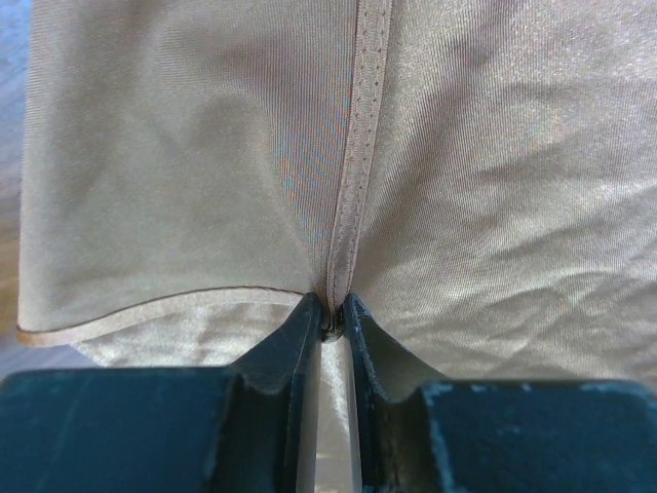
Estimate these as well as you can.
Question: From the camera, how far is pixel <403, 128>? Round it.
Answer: approximately 5 inches

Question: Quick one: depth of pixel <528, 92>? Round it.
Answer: approximately 4 inches

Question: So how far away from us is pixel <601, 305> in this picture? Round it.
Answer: approximately 6 inches

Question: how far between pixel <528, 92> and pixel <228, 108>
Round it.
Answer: approximately 3 inches

